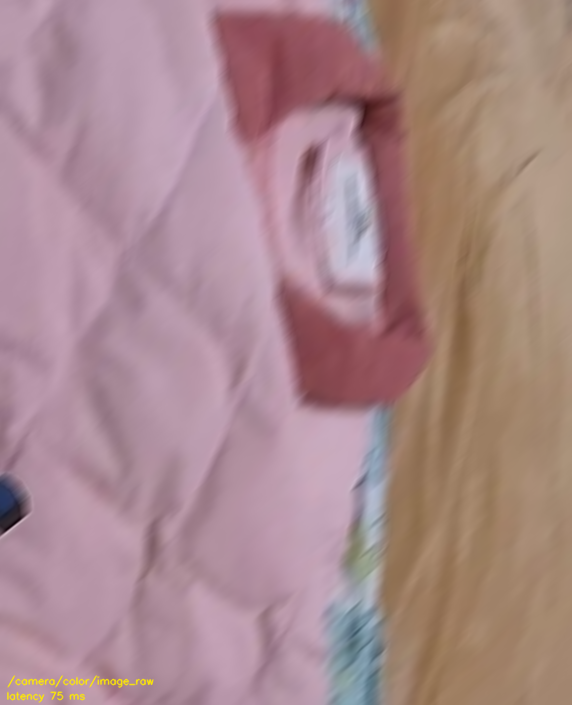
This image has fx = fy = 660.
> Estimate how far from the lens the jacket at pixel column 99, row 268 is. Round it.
approx. 9 inches
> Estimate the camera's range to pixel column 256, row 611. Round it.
approx. 10 inches
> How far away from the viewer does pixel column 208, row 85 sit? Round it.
approx. 11 inches
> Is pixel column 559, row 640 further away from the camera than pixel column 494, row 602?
yes
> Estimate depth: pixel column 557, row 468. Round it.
approx. 30 inches
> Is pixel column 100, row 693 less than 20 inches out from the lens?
yes
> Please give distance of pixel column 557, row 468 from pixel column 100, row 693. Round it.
approx. 27 inches
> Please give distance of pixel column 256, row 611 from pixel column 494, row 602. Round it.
approx. 17 inches
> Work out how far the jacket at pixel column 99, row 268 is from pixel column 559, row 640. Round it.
approx. 33 inches
